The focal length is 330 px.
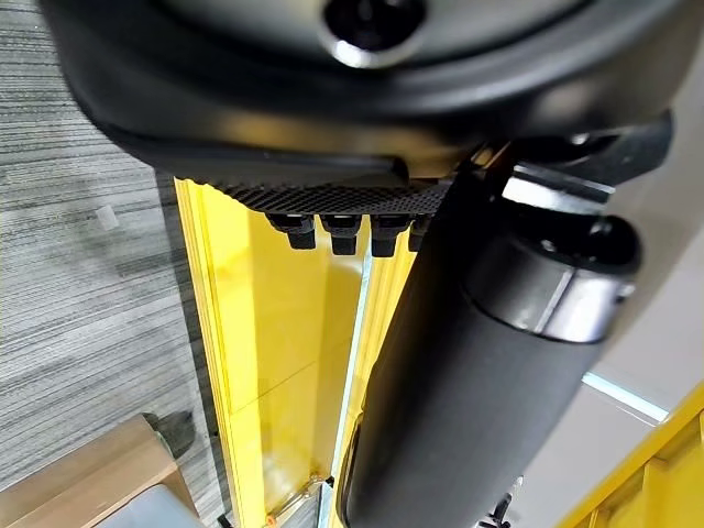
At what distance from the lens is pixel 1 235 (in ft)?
1.66

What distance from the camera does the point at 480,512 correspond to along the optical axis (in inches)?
2.88

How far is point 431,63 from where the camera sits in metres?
0.04

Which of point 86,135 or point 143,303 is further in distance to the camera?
point 143,303

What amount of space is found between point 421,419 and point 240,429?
36.41 inches

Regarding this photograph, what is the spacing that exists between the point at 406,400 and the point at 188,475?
1243 mm

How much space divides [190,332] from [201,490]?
63.5 centimetres

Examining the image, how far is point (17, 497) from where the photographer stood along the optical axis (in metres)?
0.62

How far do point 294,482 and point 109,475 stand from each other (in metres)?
0.68

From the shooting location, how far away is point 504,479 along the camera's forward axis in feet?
0.21

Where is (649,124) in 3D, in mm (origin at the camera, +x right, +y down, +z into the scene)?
(37, -20, 43)

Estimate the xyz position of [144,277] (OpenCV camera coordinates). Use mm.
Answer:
(-458, 2, 685)

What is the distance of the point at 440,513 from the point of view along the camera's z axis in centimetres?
7.5

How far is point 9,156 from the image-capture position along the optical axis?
1.576 ft

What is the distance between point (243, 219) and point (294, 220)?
0.50 meters

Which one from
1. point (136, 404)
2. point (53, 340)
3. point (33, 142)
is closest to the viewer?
point (33, 142)

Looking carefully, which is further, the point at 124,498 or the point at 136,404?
the point at 136,404

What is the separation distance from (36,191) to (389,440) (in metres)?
0.71

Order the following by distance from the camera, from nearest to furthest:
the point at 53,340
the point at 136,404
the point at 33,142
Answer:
the point at 33,142, the point at 53,340, the point at 136,404

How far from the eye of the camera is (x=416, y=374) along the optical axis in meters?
0.06

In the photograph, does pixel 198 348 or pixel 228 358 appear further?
pixel 198 348

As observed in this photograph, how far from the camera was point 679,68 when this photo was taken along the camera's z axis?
0.04 m

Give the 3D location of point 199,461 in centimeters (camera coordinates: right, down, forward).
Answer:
(-51.9, 56.9, 102.9)
